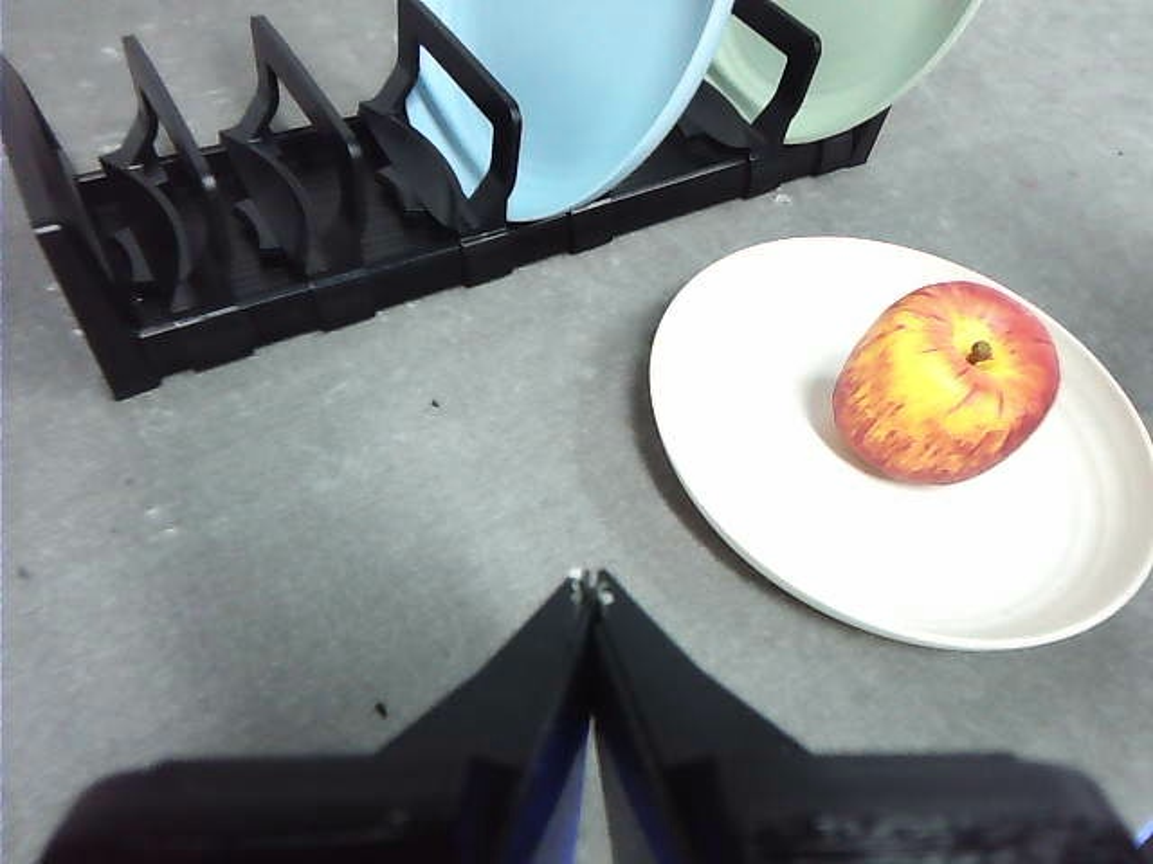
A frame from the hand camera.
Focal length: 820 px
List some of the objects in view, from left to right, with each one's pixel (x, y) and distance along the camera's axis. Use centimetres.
black dish rack: [175, 254], 32.6 cm
blue plate: [597, 85], 35.3 cm
green plate: [874, 51], 41.0 cm
red yellow apple: [950, 380], 28.4 cm
white plate: [1047, 544], 31.5 cm

